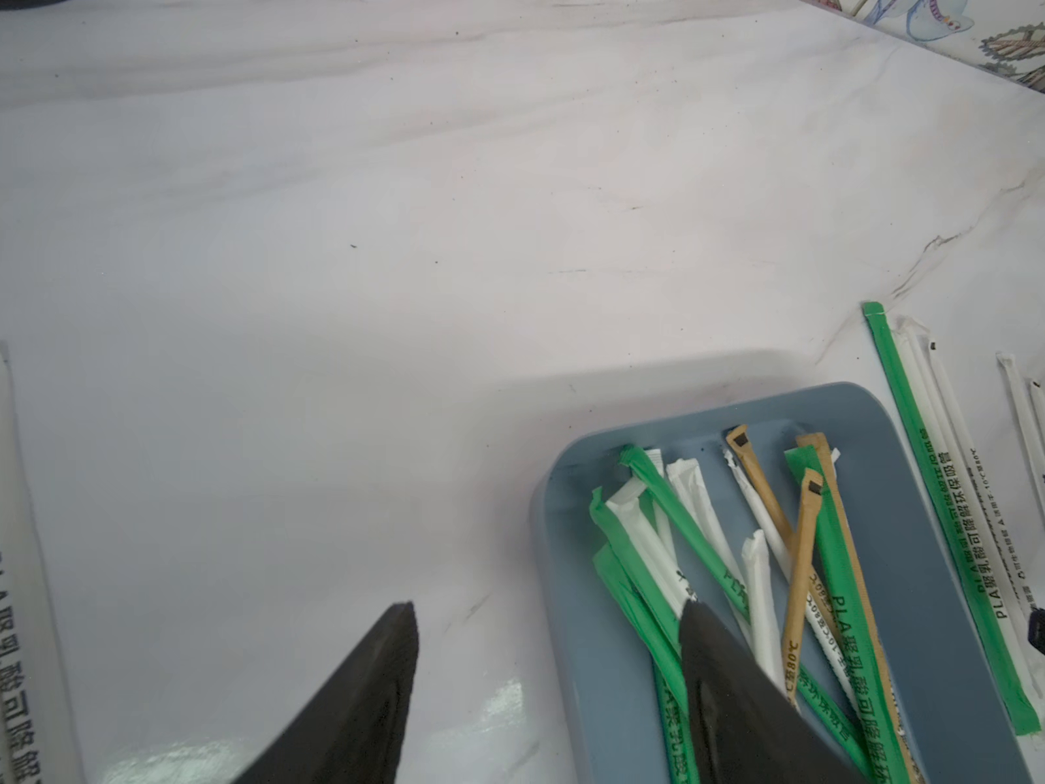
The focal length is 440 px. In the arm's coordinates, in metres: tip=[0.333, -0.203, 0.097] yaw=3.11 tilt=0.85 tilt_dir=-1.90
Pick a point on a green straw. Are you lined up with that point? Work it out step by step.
Green straw: at (1028, 728)
Where the gripper would land, going straight down: (480, 594)
Offset right in the image ~ 0.303 m
Offset up in the image ~ -0.070 m
Image right, in the arm's axes = (cos(yaw), sin(yaw)) = (cos(3.11), sin(3.11)) = (-1.000, 0.032)
Image up, in the arm's axes = (-sin(yaw), cos(yaw)) = (-0.032, -1.000)
Move = offset right * image right + offset up * image up = 0.303 * (-1.000, 0.032) + (-0.070) * (-0.032, -1.000) = (-0.301, 0.080) m
Goal = tip + move = (0.333, -0.203) + (-0.301, 0.080) = (0.032, -0.123) m
Distance to move = sqrt((-0.301)**2 + 0.080**2) = 0.311 m
Lined up (within 0.02 m)? 0.311 >= 0.02, so no
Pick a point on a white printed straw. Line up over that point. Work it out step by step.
White printed straw: at (819, 627)
Where the gripper would land, going straight down: (480, 594)
Offset right in the image ~ 0.154 m
Offset up in the image ~ -0.016 m
Image right, in the arm's axes = (cos(yaw), sin(yaw)) = (cos(3.11), sin(3.11)) = (-1.000, 0.032)
Image up, in the arm's axes = (-sin(yaw), cos(yaw)) = (-0.032, -1.000)
Move = offset right * image right + offset up * image up = 0.154 * (-1.000, 0.032) + (-0.016) * (-0.032, -1.000) = (-0.153, 0.021) m
Goal = tip + move = (0.333, -0.203) + (-0.153, 0.021) = (0.180, -0.182) m
Distance to move = sqrt((-0.153)**2 + 0.021**2) = 0.154 m
Lined up before the move (within 0.02 m)? 0.154 >= 0.02, so no
